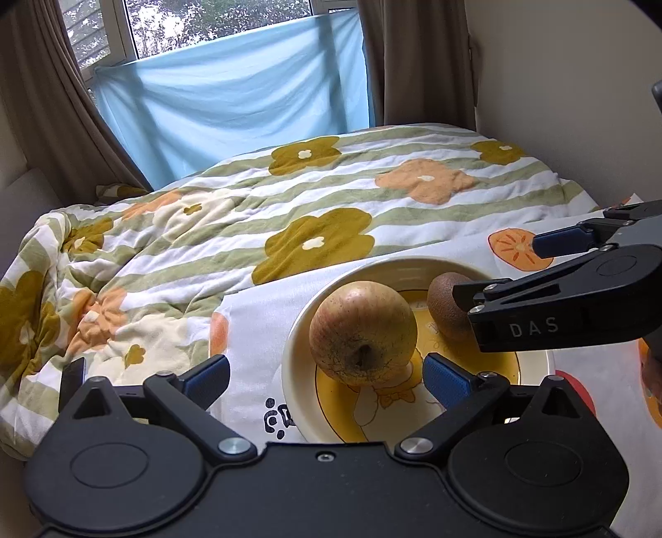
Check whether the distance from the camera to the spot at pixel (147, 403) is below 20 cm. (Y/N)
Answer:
Y
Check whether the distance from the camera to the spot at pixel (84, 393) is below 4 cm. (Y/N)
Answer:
N
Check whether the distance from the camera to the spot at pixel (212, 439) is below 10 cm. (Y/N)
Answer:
Y
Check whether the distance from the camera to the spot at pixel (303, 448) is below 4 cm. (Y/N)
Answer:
N
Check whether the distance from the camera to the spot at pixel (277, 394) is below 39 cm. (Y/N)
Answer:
Y
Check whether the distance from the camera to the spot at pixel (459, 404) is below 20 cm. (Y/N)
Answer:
Y
